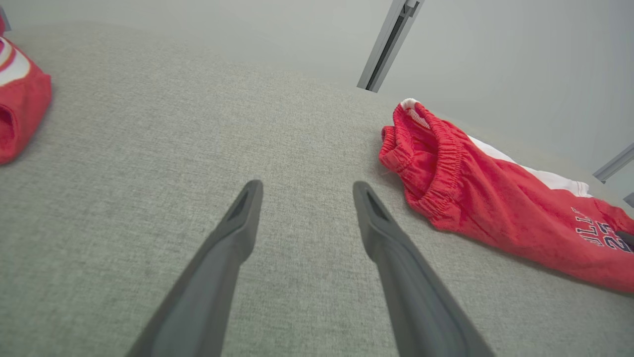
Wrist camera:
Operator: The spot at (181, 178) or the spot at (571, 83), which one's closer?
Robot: the spot at (181, 178)
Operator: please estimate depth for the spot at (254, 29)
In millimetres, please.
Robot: 620 mm
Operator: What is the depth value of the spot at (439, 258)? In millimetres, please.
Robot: 179 mm
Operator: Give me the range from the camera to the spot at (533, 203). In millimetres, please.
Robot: 185 mm
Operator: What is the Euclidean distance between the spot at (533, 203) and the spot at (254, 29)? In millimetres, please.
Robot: 672 mm
